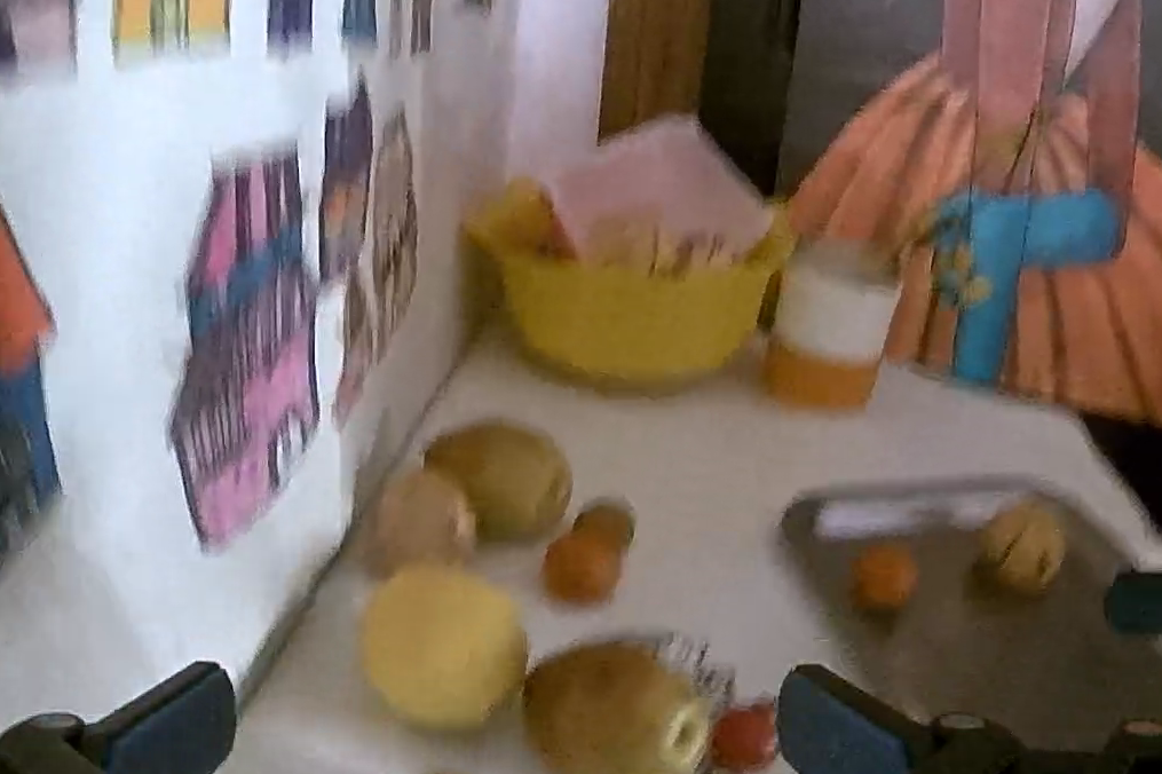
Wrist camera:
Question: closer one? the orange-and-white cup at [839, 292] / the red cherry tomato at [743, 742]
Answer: The red cherry tomato.

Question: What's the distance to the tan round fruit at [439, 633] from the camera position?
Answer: 26.8 cm.

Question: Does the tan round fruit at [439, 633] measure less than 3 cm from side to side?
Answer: No.

